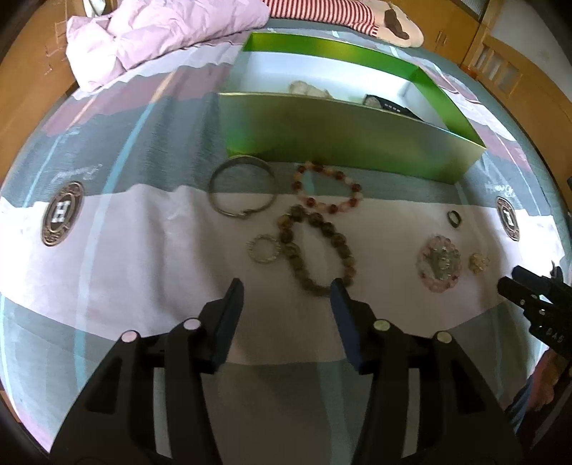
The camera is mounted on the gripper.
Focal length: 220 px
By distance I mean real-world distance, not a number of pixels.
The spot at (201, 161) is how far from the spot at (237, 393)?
0.194 m
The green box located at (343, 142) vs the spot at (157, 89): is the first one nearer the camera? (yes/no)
yes
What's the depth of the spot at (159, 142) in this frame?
0.197 m
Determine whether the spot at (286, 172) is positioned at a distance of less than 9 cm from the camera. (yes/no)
no
